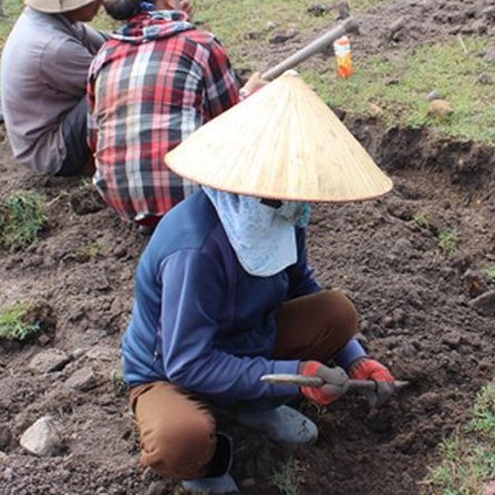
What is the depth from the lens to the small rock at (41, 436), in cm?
302.7
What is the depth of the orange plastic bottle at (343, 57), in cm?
557.0
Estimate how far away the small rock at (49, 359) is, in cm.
352.5
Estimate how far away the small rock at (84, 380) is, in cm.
334.8
